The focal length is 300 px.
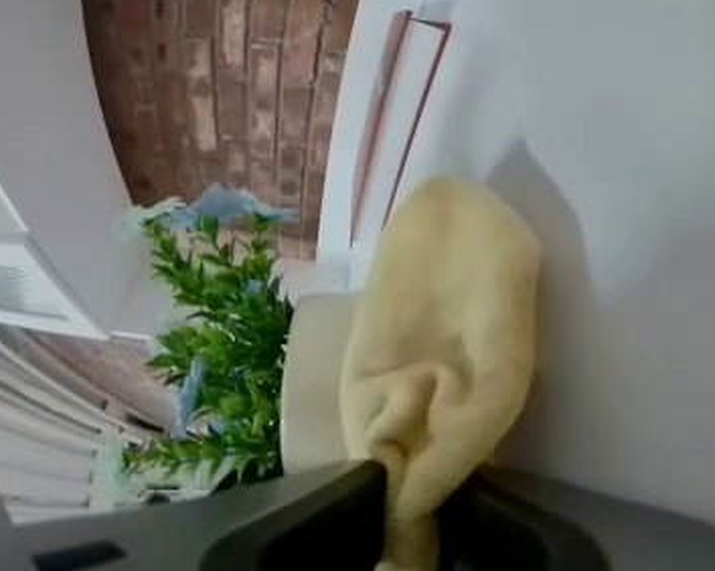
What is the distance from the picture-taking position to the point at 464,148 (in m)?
0.168

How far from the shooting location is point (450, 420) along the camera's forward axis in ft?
0.292

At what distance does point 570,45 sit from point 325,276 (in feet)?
2.240

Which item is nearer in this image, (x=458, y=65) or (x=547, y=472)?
(x=547, y=472)

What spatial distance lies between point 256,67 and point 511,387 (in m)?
0.608

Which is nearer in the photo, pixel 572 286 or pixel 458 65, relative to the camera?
pixel 572 286

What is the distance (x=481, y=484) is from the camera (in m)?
0.075

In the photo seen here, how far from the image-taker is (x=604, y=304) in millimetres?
66

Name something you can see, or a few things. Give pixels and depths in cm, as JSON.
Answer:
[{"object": "yellow cloth", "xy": [438, 353], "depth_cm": 10.2}]

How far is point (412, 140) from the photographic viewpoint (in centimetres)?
28.3

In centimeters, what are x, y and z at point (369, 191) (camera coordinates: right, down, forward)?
(1.2, -10.1, 32.4)

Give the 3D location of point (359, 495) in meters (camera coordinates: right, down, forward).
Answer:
(-0.001, 0.061, 0.078)

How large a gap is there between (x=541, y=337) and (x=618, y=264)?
36mm

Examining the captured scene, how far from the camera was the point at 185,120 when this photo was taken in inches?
21.53

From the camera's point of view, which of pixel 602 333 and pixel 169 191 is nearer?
pixel 602 333

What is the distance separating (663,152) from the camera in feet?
0.162

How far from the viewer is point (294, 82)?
0.495 metres

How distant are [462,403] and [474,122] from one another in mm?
152
